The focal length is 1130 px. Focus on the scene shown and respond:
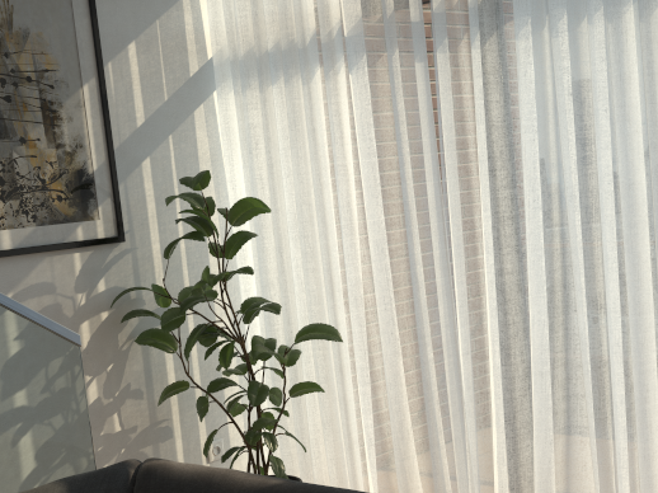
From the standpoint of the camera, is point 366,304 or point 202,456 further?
point 202,456

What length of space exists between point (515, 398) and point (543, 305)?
339mm

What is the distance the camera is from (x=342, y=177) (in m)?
4.13

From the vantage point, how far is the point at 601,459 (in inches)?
136

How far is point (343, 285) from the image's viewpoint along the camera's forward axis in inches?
170

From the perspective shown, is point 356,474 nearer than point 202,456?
Yes

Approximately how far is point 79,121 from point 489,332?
1.69 metres

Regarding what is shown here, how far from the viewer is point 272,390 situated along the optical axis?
433 centimetres

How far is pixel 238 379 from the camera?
4706 mm

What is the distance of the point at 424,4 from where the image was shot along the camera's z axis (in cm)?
418

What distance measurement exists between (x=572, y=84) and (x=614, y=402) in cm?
99

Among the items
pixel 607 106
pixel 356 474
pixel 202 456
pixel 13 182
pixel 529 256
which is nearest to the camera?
pixel 607 106

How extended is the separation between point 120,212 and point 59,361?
1.55 meters

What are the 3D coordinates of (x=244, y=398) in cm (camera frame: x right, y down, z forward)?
(-35, 64, 473)

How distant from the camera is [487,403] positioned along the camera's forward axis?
3826 mm

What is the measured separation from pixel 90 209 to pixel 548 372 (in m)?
1.79

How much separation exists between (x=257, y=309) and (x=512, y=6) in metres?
1.42

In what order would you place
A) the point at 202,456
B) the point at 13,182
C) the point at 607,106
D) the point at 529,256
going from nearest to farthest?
the point at 607,106 < the point at 529,256 < the point at 13,182 < the point at 202,456

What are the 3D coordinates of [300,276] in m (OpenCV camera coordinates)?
(-0.11, 0.12, 4.36)

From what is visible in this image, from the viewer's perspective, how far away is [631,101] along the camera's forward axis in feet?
10.9

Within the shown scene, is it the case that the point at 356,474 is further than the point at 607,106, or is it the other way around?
the point at 356,474

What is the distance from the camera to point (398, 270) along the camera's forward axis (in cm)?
409

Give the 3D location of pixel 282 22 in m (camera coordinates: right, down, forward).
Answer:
(-0.17, -0.83, 4.25)
